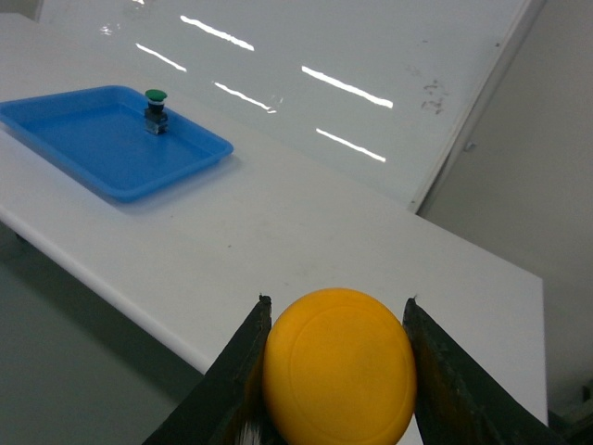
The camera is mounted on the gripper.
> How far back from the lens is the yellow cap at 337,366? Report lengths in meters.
0.081 metres
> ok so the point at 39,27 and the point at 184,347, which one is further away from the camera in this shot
the point at 39,27
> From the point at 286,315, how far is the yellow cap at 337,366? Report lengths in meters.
0.017 metres
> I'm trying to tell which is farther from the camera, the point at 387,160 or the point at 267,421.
the point at 387,160
